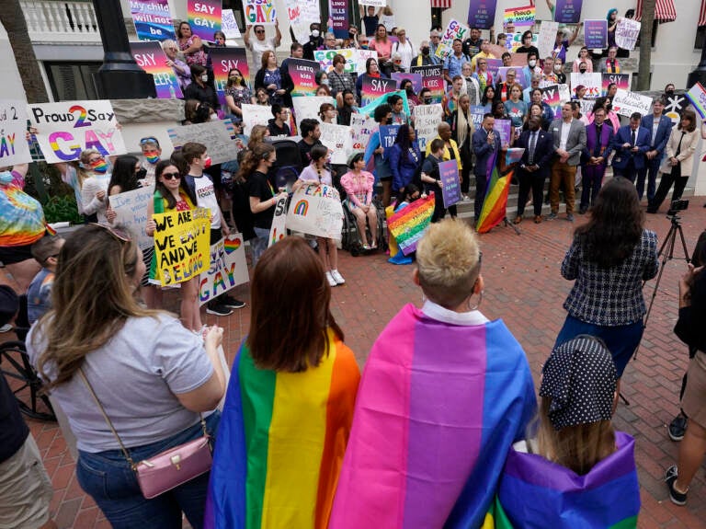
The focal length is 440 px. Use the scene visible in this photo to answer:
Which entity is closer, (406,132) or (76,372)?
(76,372)

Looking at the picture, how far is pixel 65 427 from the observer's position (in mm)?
2336

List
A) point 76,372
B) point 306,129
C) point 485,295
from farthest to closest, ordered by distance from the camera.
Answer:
point 306,129 > point 485,295 > point 76,372

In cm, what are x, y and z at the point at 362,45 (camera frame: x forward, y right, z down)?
(1207, 27, -606)

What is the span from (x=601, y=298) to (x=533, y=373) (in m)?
1.40

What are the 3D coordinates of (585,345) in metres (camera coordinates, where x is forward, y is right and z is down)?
(1.52, 0.81, 0.28)

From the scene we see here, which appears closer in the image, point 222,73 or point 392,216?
point 392,216

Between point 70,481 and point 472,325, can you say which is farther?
point 70,481

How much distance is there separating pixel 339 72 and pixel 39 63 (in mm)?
10802

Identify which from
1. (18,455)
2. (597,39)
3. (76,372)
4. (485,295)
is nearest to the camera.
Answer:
(76,372)

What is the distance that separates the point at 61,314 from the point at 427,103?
31.5ft

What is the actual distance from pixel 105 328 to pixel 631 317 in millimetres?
3129

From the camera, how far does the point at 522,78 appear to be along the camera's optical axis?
1098cm

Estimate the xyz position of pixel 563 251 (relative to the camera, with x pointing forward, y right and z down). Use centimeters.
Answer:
(738, 356, -22)

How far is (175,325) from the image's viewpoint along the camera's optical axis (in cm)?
167

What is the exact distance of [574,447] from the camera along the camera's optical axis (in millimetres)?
1466

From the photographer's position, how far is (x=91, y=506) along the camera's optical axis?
3.04 m

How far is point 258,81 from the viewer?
945 centimetres

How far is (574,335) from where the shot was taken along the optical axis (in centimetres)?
320

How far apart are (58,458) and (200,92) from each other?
6.78m

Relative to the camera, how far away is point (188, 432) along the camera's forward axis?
1871mm

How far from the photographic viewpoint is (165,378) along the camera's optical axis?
1620 millimetres

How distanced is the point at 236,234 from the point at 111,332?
14.2ft
